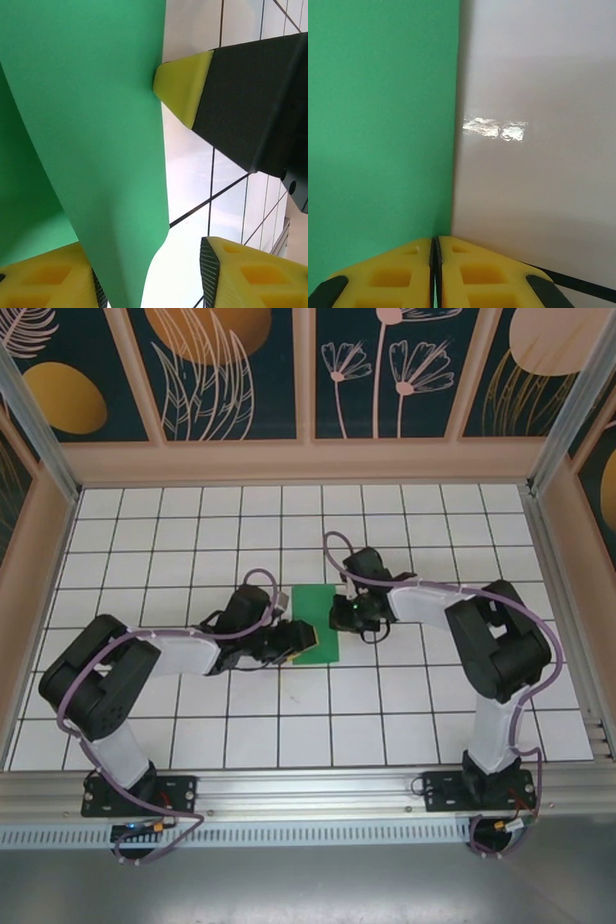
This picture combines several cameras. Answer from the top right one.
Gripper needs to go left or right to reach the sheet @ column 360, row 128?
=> left
